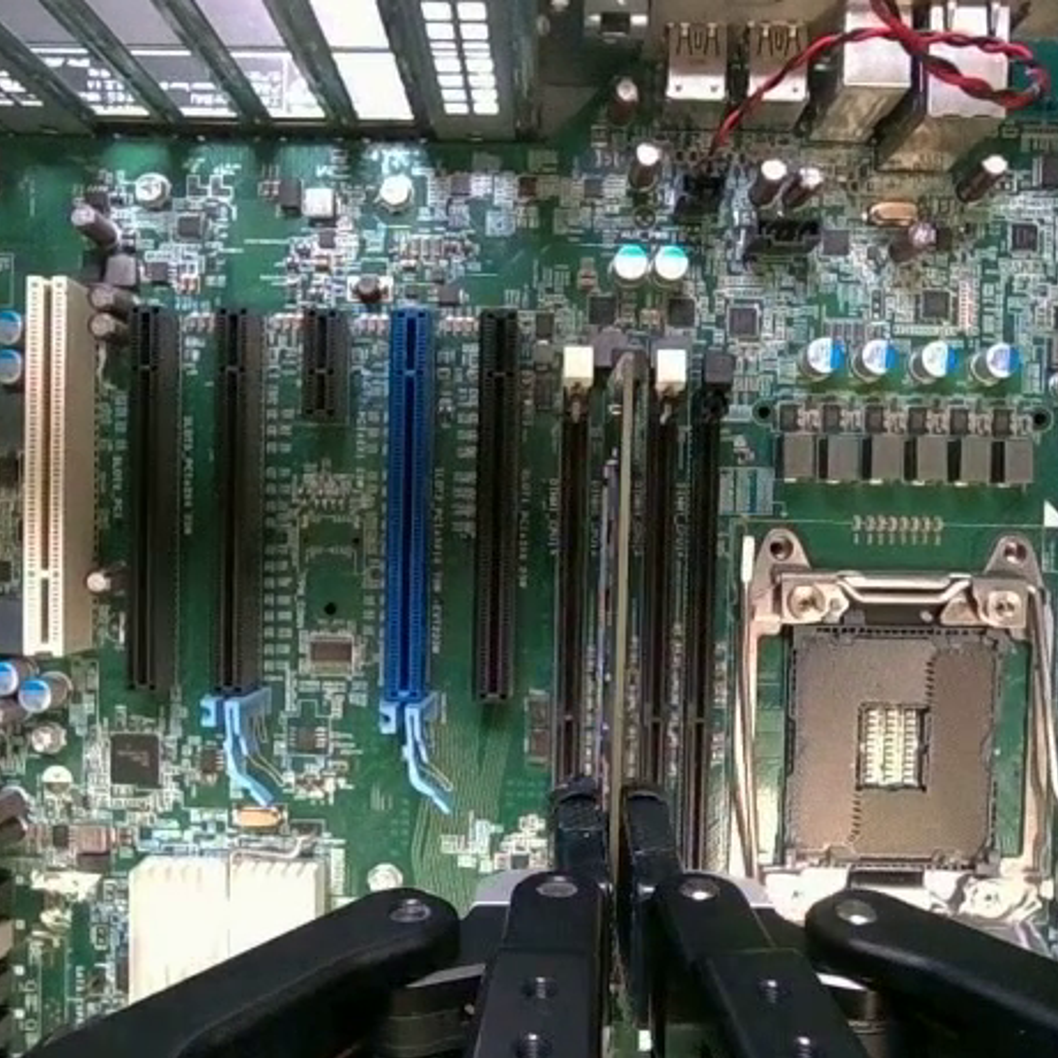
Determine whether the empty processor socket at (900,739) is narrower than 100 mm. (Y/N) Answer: Y
